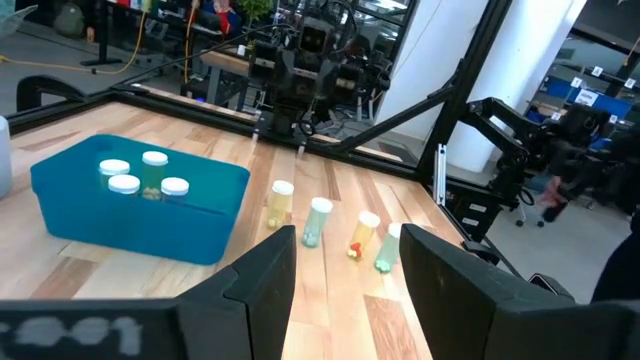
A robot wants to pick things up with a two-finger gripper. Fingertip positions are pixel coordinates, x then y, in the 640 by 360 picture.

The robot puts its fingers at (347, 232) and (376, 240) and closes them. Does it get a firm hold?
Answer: Yes

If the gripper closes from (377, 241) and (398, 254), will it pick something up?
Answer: Yes

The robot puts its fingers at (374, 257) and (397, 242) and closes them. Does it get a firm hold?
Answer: Yes

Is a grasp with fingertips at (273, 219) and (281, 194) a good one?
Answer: Yes

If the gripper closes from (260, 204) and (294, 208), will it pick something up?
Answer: Yes

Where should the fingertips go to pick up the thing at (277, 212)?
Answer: [[261, 201], [295, 210]]

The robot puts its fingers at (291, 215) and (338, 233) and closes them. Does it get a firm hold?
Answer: Yes

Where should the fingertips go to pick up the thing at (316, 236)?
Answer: [[298, 217], [332, 229]]

